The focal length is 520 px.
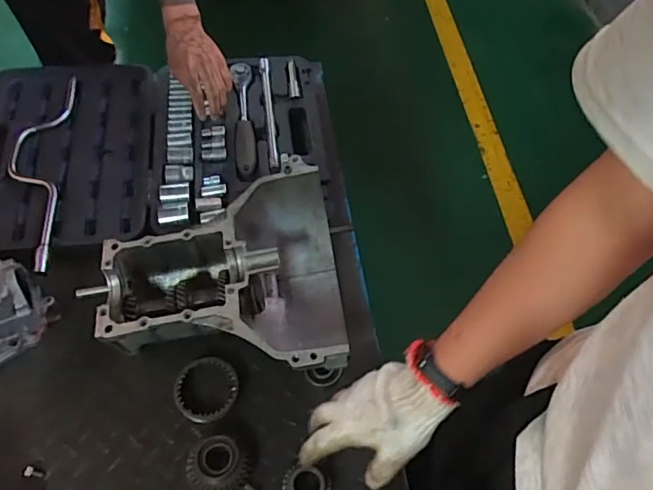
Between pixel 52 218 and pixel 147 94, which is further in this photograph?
pixel 147 94

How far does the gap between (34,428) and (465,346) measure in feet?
1.766

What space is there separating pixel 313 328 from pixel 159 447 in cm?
24.3

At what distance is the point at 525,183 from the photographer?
1.813 metres

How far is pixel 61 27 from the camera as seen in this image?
3.646ft

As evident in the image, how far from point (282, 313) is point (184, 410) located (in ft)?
0.594

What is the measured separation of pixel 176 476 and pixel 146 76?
0.688m

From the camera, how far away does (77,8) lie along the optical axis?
1097mm

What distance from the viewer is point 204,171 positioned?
2.756ft

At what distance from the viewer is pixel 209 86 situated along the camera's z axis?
844mm

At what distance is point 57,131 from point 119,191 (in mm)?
157

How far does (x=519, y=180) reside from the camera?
70.82 inches

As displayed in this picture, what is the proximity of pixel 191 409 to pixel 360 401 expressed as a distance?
238 millimetres

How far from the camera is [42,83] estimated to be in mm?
964

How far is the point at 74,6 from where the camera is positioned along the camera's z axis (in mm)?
1089

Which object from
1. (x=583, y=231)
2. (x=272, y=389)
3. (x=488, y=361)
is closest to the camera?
(x=583, y=231)

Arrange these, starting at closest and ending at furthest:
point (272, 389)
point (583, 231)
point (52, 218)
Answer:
point (583, 231)
point (272, 389)
point (52, 218)

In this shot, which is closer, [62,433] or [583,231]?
[583,231]

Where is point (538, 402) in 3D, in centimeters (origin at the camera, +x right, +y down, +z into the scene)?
(17.6, 13.1, 43.5)

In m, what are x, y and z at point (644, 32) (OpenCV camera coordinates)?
(0.171, -0.114, 0.282)

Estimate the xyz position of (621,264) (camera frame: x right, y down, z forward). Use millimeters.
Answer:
(227, 15, 403)

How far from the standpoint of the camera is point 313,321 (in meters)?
0.727

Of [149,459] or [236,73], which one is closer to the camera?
[149,459]
